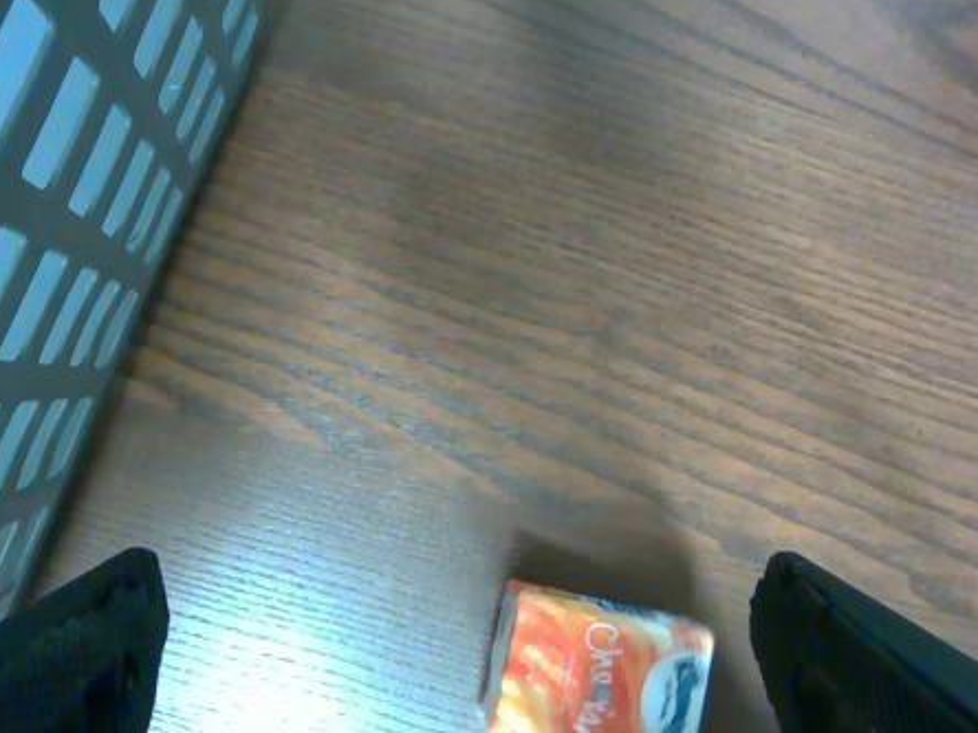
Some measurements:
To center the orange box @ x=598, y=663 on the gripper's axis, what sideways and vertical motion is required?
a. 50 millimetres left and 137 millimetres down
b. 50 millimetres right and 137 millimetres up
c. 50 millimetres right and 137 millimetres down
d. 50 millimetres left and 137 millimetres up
c. 50 millimetres right and 137 millimetres down

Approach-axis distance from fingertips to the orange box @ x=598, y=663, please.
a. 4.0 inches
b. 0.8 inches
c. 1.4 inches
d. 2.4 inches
a. 4.0 inches

